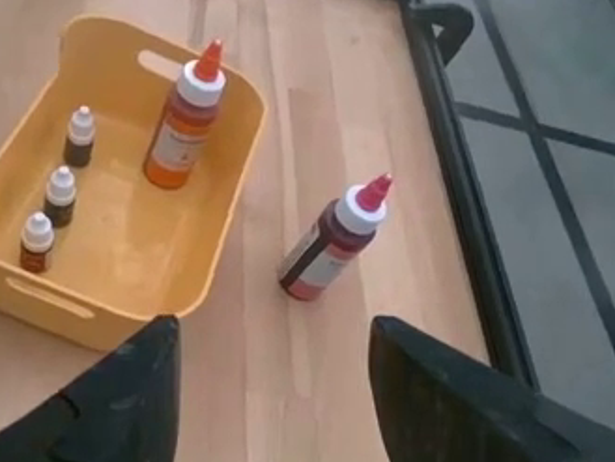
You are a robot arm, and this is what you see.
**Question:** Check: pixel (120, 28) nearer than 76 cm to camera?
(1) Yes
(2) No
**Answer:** 1

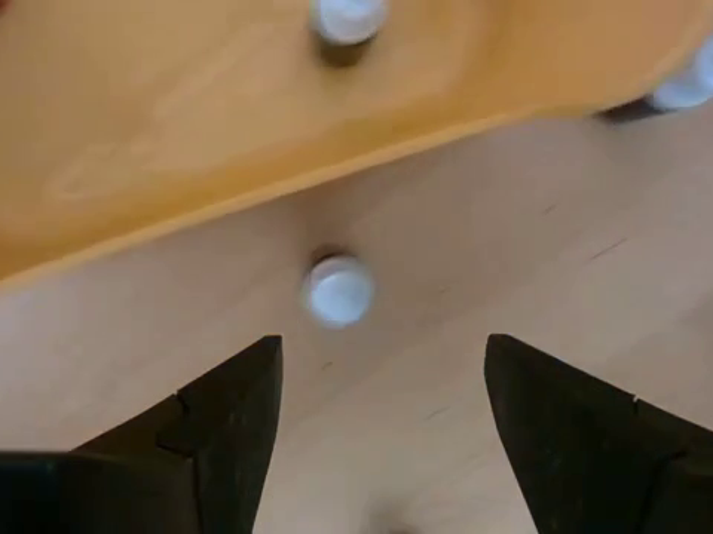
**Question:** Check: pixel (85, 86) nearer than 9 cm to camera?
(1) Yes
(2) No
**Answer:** 2

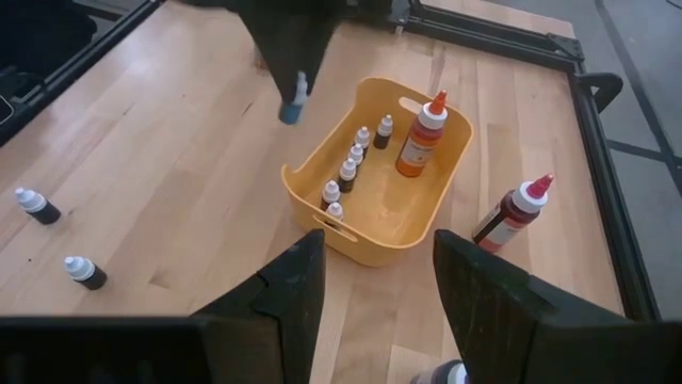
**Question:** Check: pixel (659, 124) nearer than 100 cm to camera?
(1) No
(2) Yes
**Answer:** 1

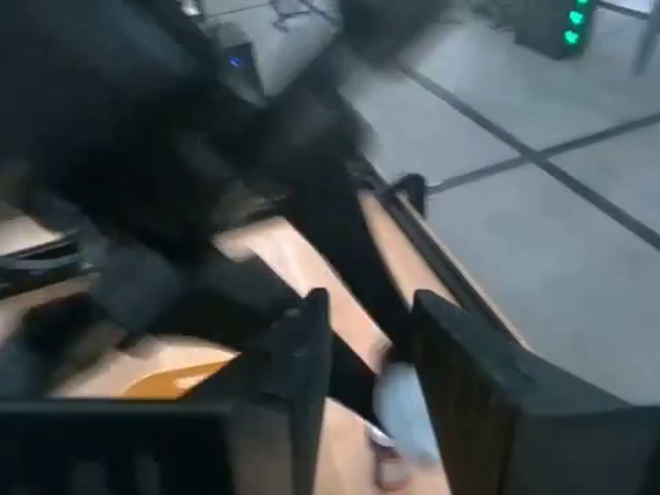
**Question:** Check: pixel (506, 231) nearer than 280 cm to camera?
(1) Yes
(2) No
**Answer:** 1

